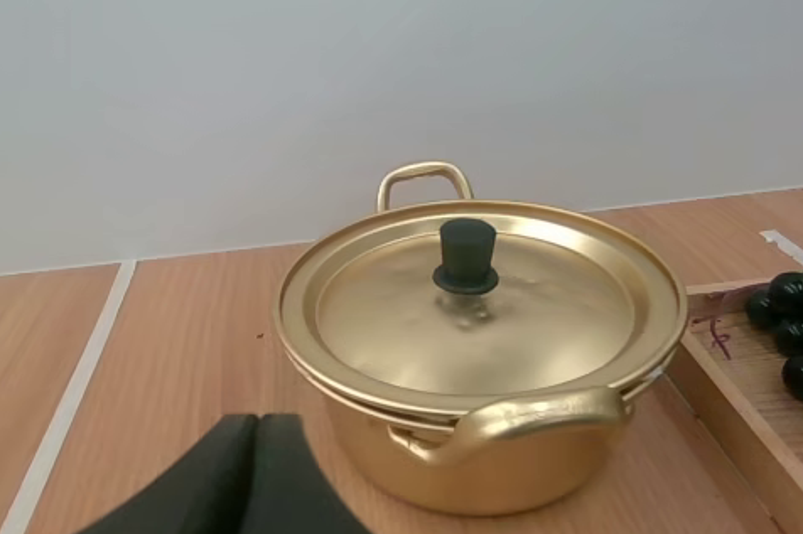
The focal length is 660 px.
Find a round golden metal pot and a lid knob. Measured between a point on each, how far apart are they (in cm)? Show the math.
Round golden metal pot: at (478, 405), depth ≈ 21.3 cm
Lid knob: at (466, 238), depth ≈ 26.8 cm
Gap in the image plane ≈ 5.8 cm
Depth gap = 26.8 − 21.3 = 5.5 cm
Total distance = √(gap in the image plane² + depth gap²) = √(5.8² + 5.5²) = 8.0 cm
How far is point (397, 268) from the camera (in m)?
0.304
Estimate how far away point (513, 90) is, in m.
0.445
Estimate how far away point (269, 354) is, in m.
0.378
